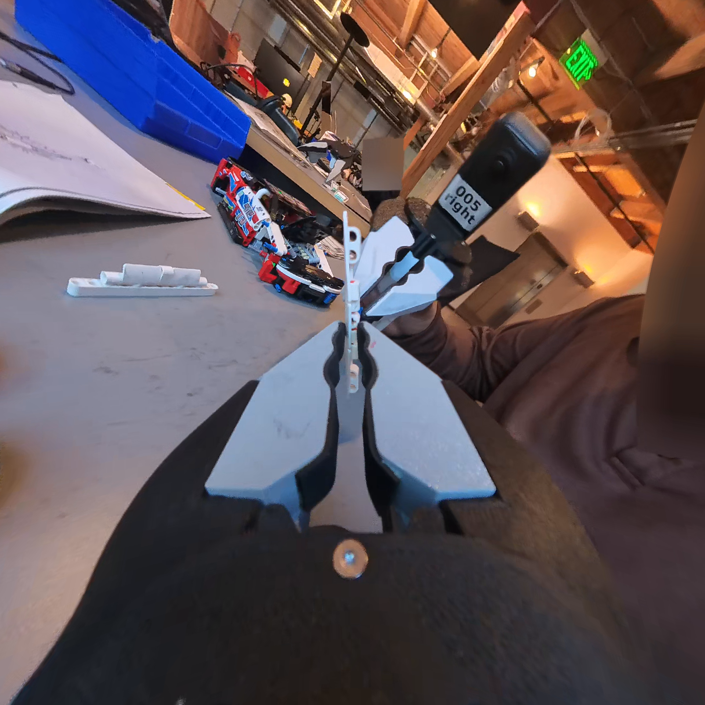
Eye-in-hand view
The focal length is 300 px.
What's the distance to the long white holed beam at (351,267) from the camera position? Around 136mm
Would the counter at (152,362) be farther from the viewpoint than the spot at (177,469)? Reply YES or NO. YES
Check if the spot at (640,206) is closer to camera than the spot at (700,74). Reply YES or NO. NO
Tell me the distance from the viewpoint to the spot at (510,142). Around 198mm
